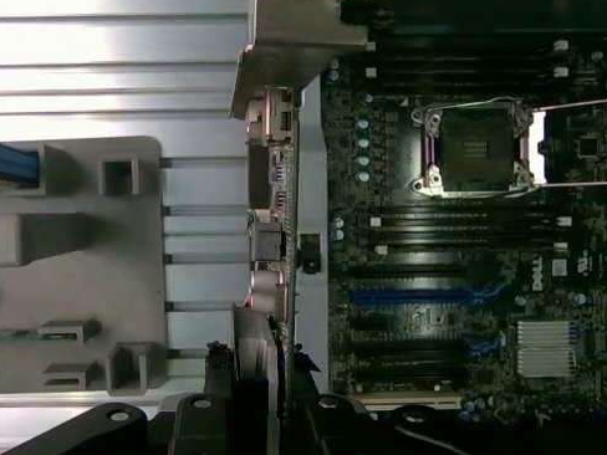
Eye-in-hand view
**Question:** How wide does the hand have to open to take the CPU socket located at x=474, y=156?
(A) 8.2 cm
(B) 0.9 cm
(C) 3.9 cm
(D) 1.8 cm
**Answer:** (A) 8.2 cm

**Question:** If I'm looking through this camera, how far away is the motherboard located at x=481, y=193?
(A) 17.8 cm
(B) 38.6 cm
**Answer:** (B) 38.6 cm

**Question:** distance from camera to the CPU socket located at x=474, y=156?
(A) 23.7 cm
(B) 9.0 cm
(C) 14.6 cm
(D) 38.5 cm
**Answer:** (D) 38.5 cm

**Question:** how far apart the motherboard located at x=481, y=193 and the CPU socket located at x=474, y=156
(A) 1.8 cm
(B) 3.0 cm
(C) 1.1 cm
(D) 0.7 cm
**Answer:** (B) 3.0 cm

